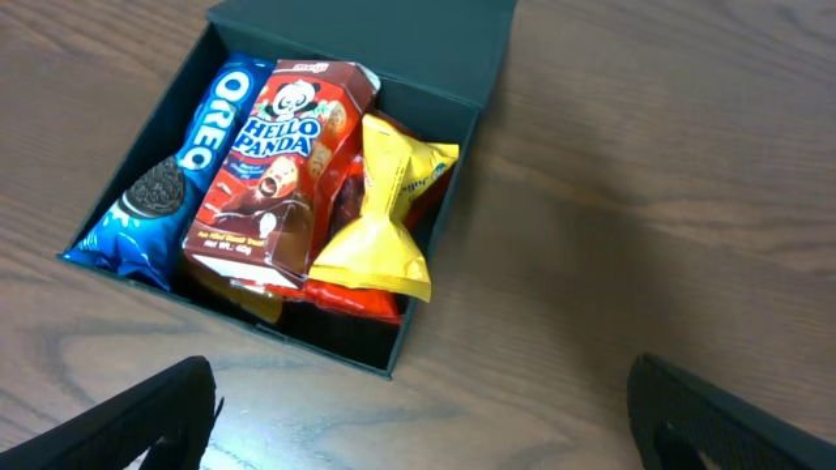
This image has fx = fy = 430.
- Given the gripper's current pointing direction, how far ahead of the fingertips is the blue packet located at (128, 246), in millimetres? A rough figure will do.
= 129
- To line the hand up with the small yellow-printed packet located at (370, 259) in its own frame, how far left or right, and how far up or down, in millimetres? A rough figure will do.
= 24 to the left / 33 down
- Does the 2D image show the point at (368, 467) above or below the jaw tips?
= below
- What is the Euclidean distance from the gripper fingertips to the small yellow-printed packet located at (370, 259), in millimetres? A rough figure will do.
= 130
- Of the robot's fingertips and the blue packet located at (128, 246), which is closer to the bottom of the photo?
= the robot's fingertips
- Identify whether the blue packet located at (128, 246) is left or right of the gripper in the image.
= left
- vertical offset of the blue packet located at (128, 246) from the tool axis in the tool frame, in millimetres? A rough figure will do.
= 29 down
